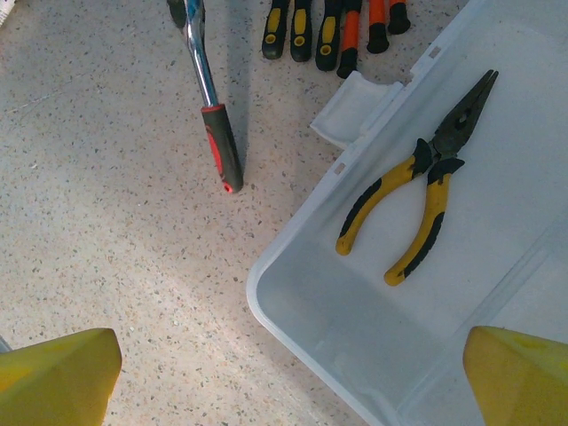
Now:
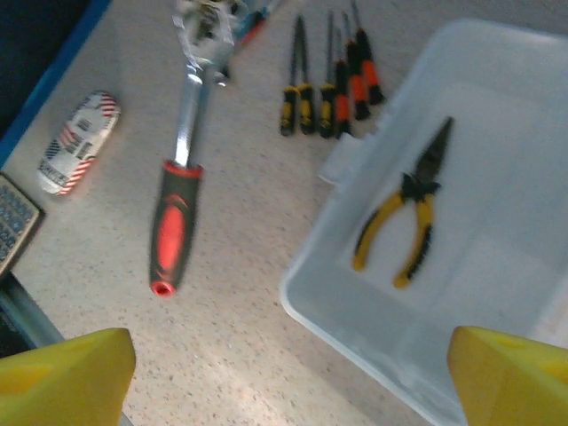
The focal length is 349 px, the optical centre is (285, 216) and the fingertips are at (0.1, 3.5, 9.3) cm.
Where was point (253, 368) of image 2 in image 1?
[202, 351]
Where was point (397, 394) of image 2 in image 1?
out of view
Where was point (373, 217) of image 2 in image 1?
[373, 191]
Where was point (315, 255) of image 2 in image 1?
[300, 235]
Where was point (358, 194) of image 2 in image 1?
[363, 162]
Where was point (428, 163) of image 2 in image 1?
[454, 131]
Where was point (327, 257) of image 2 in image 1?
[309, 237]
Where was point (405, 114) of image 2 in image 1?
[441, 62]
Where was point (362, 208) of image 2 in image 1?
[363, 175]
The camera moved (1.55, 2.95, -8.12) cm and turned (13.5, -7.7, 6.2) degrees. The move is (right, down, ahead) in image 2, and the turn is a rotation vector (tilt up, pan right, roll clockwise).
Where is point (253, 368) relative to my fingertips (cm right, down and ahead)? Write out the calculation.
Same point in image 1: (202, 351)
Lens distortion: small
Corrected for the turn = (202, 351) rotated by (-13.5, 7.7, -6.2) degrees = (264, 460)
Shift in y = 460 - 368 = 92 px
Pixels from centre = 460 - 216 = 244 px
Depth = (focal length * move down - pixels from centre * move ahead) / shift = (349 * 2.95 - 244 * (-8.12)) / 92 = (1029.55 - (-1981.28)) / 92 = 3010.83 / 92 = 32.7 cm
Right of the camera: about -3.0 cm
Down from the camera: about 14.4 cm
Offset = (right, down, depth) - fingertips = (-3.0, 14.4, 32.7) - (0.1, 3.5, 9.3) = (-3.1, 10.9, 23.4) cm
Between the fingers? no
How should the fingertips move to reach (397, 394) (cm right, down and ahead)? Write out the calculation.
Same point in image 1: out of view, so can't triangulate
Depth by eye: about 21.5 cm
Right of the camera: about 7.0 cm
Down from the camera: about 11.1 cm
Offset = (right, down, depth) - fingertips = (7.0, 11.1, 21.5) - (0.1, 3.5, 9.3) = (6.9, 7.6, 12.2) cm
Between the fingers? no
